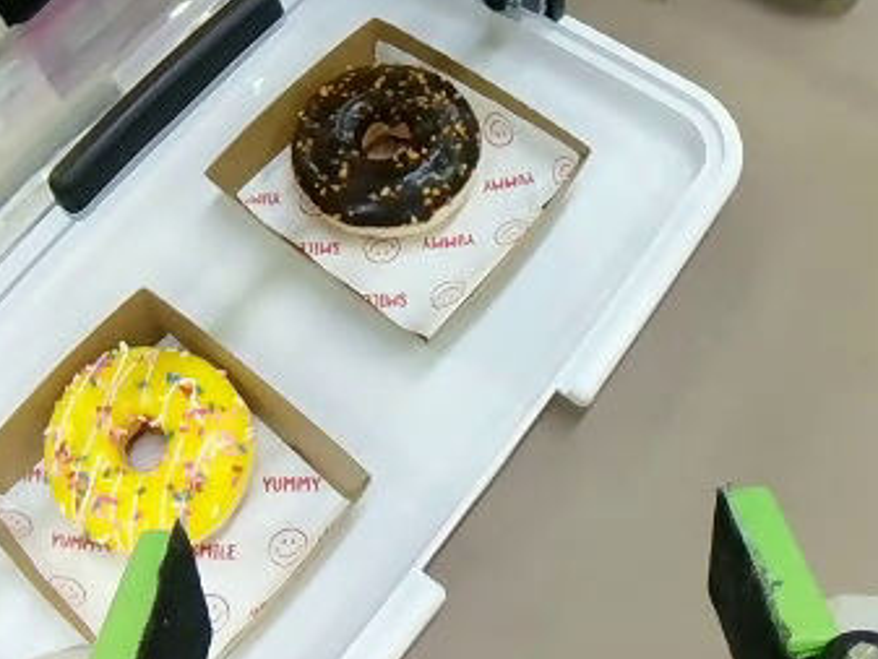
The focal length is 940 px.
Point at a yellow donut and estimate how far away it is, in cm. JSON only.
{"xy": [136, 389], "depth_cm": 39.5}
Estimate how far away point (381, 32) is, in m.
0.50
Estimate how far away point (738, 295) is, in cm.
45.1
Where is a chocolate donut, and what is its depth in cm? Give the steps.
Pixel: (386, 147)
Edge pixels: (293, 148), (480, 148)
Size in pixels = 480 − 293 = 187 px
True size ≈ 9.2 cm
Distance from the camera = focal length × true size / size in pixels = 940 × 9.2 / 187 = 46.2 cm
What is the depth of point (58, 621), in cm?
36.9
